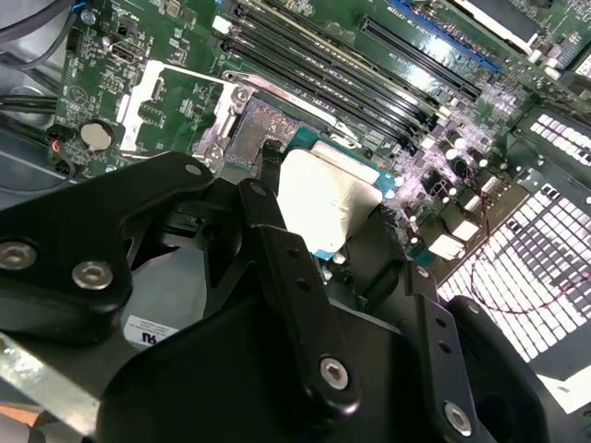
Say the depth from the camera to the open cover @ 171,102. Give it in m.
I'd estimate 0.245 m.

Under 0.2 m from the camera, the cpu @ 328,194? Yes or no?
Yes.

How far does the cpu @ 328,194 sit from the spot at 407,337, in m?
Best guess: 0.070 m.

